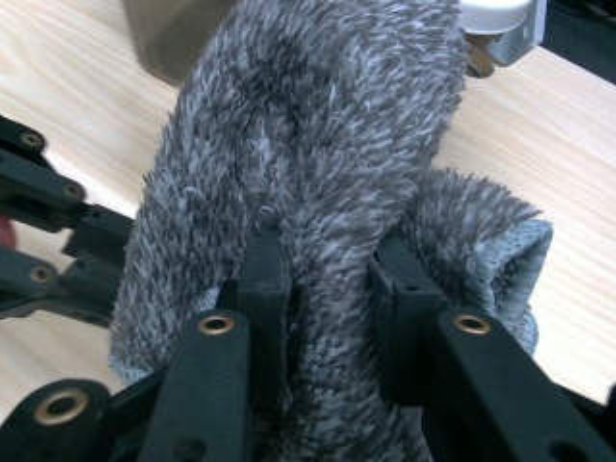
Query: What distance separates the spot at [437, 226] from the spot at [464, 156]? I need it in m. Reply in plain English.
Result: Straight-line distance, the spot at [437, 226] to the spot at [464, 156]: 0.247 meters.
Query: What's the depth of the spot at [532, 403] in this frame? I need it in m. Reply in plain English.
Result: Relative to the camera, the spot at [532, 403] sits at a depth of 0.054 meters.
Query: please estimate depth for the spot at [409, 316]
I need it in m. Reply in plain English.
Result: The spot at [409, 316] sits 0.076 meters from the camera.
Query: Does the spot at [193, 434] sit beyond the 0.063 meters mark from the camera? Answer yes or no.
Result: no
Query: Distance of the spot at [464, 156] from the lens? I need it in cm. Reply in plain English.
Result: Along the camera's viewing axis, the spot at [464, 156] is 32.5 centimeters out.
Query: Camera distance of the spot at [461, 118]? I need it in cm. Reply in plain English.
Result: Looking through the camera, the spot at [461, 118] is about 34.7 centimeters away.
